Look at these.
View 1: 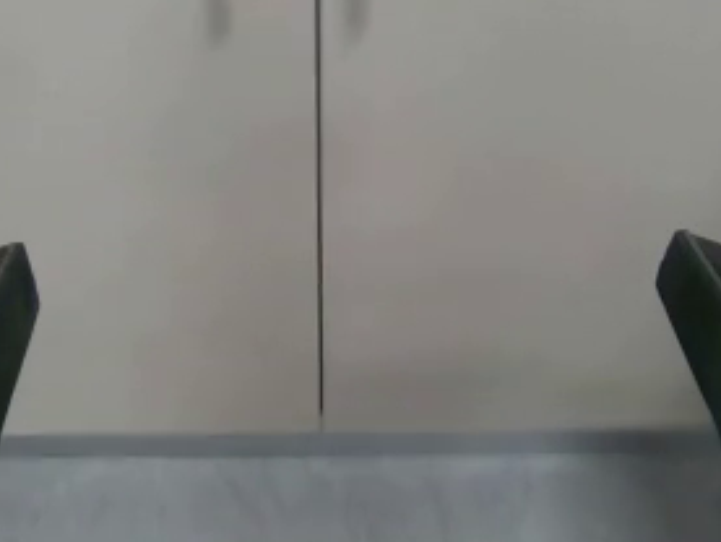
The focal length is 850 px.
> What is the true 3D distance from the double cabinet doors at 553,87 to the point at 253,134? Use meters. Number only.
0.193
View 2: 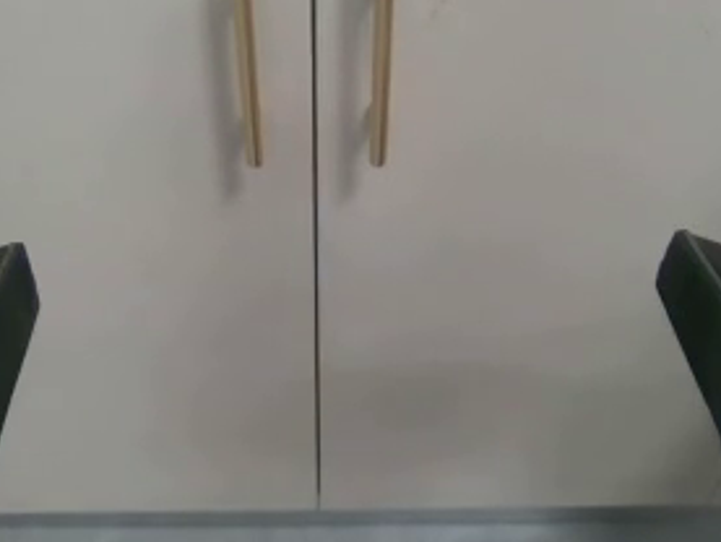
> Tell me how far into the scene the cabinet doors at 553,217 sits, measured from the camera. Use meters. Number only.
0.619
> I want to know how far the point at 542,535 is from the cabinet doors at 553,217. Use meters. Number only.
0.474
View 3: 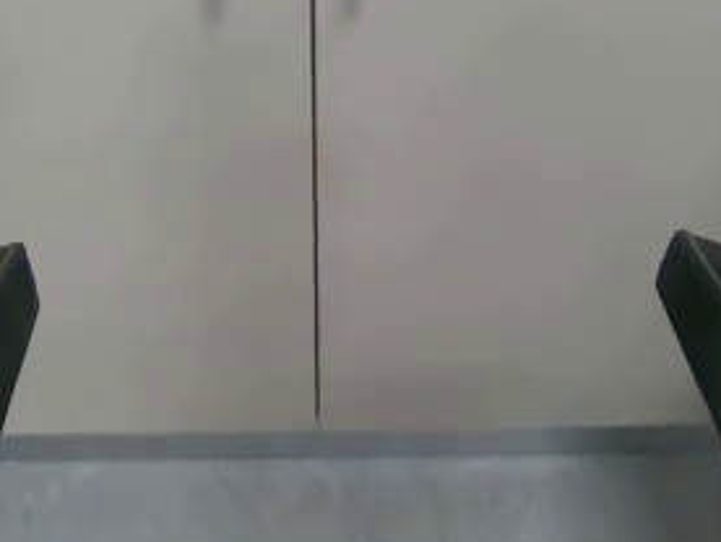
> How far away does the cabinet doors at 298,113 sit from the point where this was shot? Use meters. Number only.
0.544
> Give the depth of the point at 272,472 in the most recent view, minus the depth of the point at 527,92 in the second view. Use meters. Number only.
0.286
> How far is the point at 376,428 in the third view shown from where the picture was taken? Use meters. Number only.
0.768
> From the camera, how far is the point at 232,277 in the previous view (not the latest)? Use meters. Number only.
0.631
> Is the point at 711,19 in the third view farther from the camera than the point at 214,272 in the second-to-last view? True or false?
false
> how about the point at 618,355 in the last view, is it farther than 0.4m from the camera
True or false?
true
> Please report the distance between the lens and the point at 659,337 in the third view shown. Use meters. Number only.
0.724
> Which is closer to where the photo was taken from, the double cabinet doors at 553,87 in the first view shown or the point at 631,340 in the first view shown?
double cabinet doors at 553,87 in the first view shown
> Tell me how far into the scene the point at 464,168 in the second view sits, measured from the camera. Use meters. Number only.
0.583
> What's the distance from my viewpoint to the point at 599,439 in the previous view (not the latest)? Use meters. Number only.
0.810
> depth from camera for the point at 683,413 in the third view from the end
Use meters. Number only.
0.796
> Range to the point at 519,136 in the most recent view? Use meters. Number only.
0.574
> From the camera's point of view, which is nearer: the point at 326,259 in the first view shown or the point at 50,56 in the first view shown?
point at 50,56 in the first view shown
